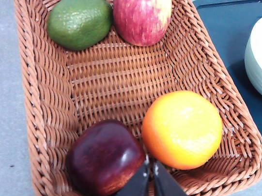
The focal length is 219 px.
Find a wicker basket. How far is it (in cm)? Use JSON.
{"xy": [114, 72], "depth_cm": 27.7}
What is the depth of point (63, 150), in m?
0.200
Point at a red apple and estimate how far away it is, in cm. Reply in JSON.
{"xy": [141, 20], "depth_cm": 24.7}
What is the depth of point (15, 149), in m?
0.235
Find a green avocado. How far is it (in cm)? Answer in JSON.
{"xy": [79, 21], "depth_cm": 24.2}
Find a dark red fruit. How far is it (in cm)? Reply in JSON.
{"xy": [104, 157], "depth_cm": 17.4}
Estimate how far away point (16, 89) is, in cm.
26.4
